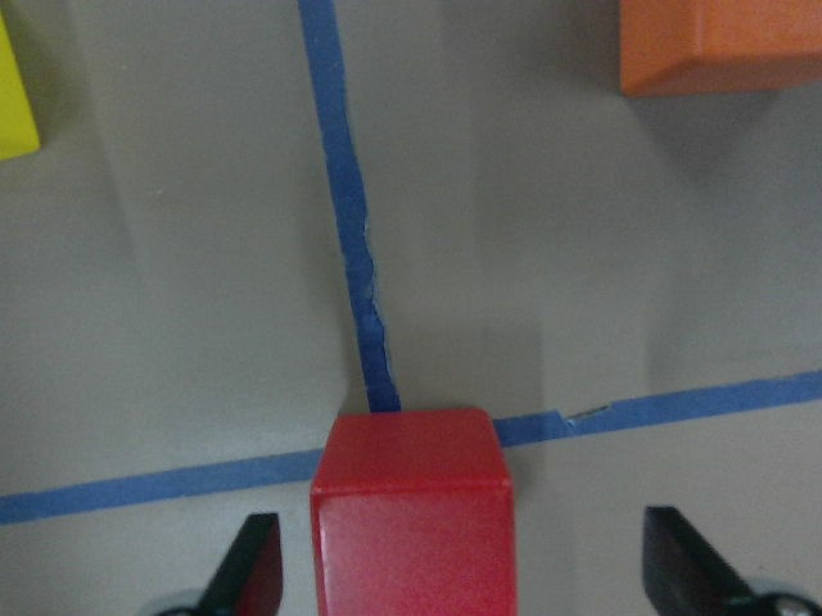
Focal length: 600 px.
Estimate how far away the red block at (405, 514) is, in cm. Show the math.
Physical size ≈ 4.9 cm
Opposite edges: (311, 517), (513, 511)
Size in the image = √((513 − 311)² + (517 − 511)²) = 202 px
Depth = focal length × physical size ÷ size in the image = 600 × 4.9 ÷ 202 = 14.6 cm
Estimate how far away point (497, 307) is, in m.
0.183
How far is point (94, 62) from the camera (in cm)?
16.9
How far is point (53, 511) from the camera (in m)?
0.197
